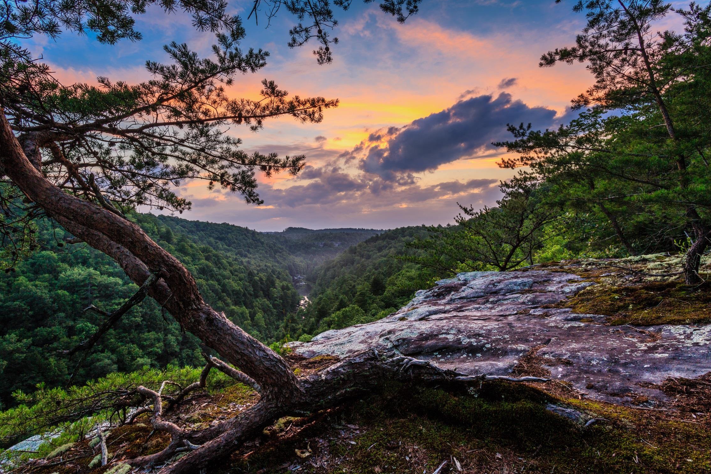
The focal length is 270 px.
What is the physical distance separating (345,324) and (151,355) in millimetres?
39218

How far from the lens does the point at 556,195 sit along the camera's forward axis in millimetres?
8996

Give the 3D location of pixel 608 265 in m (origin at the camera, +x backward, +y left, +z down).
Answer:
(-6.86, -6.54, 0.74)

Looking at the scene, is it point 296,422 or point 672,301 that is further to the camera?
point 672,301

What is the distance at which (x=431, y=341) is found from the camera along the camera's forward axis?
14.8ft

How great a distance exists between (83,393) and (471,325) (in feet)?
19.6

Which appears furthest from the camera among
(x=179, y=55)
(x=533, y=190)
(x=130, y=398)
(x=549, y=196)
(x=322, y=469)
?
(x=533, y=190)

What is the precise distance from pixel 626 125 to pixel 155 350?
6356cm

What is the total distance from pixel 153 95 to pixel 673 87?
11.2 meters

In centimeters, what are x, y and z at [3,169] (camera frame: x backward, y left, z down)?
(-282, 372, -71)

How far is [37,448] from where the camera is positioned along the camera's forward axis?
3080mm

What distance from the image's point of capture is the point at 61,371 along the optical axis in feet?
119

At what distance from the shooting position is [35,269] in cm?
4972

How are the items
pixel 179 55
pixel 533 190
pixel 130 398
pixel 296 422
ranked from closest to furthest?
1. pixel 296 422
2. pixel 130 398
3. pixel 179 55
4. pixel 533 190

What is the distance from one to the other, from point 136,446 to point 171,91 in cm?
521

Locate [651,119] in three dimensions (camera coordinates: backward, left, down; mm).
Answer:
(-7725, -8585, -3390)

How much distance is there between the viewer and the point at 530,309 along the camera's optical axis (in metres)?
5.78

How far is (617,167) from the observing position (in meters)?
6.25

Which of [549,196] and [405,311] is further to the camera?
[549,196]

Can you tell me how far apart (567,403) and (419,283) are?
14.9 metres

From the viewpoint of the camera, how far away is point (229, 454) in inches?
90.2

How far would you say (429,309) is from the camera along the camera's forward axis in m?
7.18

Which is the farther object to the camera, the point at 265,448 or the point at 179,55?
the point at 179,55
